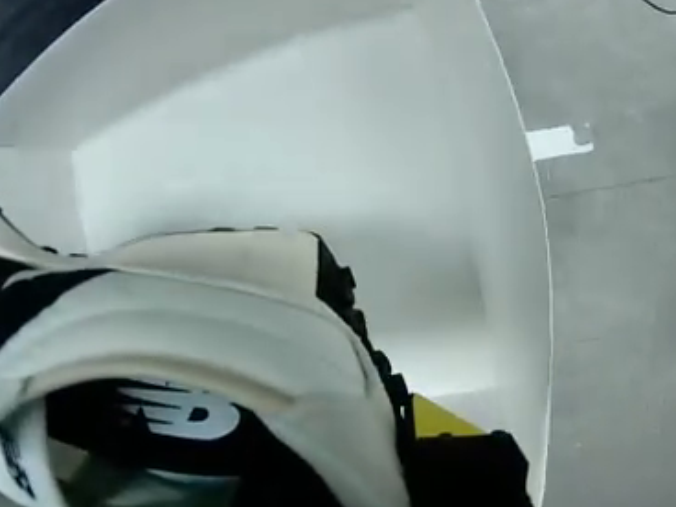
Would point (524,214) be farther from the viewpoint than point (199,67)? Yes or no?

no

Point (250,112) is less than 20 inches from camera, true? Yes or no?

yes

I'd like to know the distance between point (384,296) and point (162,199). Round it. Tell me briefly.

About 8 inches, straight-line.

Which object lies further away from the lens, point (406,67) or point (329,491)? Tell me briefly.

I'd go with point (406,67).

